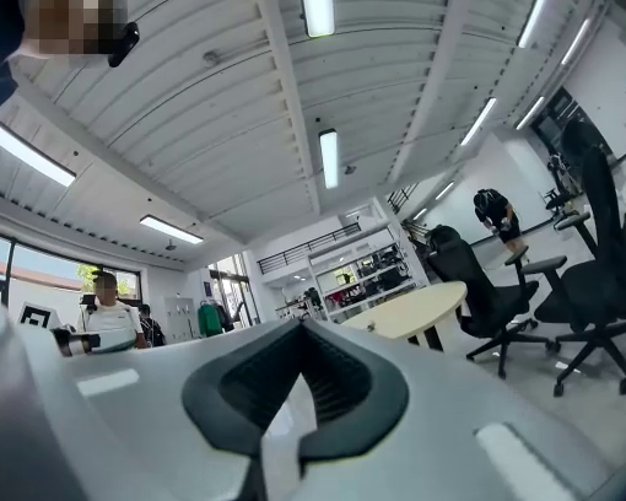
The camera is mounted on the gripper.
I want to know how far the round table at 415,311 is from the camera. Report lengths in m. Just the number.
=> 0.980
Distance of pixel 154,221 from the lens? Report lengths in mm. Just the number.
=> 1912
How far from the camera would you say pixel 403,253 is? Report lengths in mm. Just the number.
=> 3463
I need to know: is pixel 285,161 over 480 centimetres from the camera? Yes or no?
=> no
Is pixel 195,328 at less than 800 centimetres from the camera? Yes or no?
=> yes
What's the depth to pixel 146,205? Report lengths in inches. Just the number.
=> 80.0
